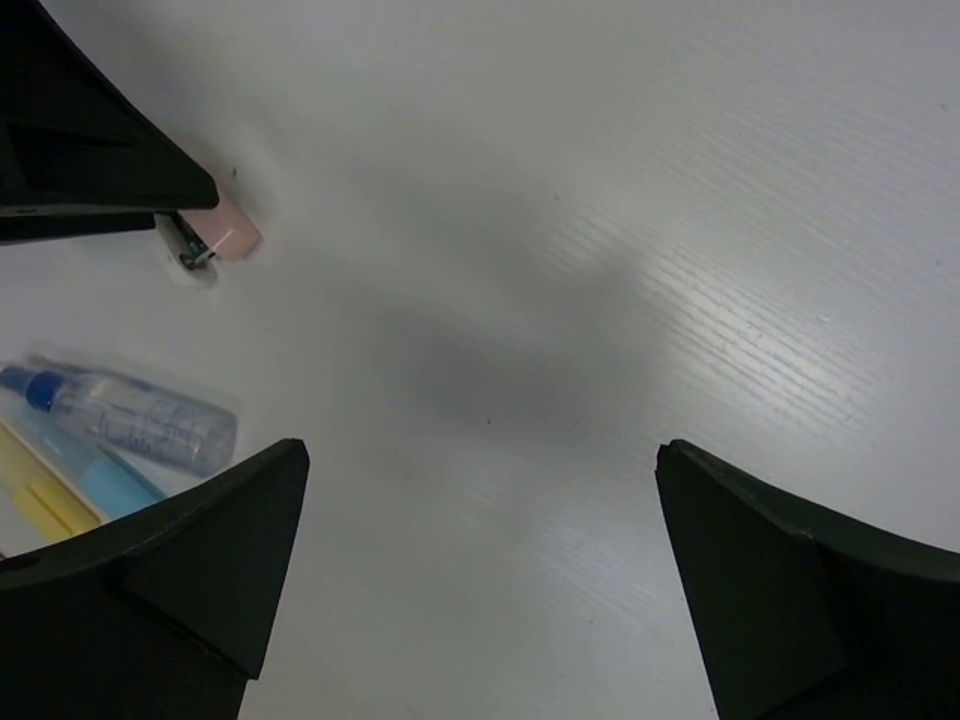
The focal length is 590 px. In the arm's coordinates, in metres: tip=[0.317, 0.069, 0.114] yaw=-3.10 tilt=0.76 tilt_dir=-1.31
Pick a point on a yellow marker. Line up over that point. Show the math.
Yellow marker: at (54, 510)
Going straight down, the gripper lands at: (540, 380)
Gap right in the image ≈ -0.271 m
Gap up in the image ≈ -0.077 m
Image right, in the arm's axes = (cos(yaw), sin(yaw)) = (cos(-3.10), sin(-3.10)) = (-0.999, -0.042)
Image up, in the arm's axes = (-sin(yaw), cos(yaw)) = (0.042, -0.999)
Move = gap right × image right + gap up × image up = -0.271 × (-0.999, -0.042) + (-0.077) × (0.042, -0.999) = (0.267, 0.088) m
New position = tip + move = (0.317, 0.069) + (0.267, 0.088) = (0.584, 0.157) m
Distance to move = √(0.267² + 0.088²) = 0.281 m
Already lined up (within 0.02 m)? 0.281 ≥ 0.02, so no
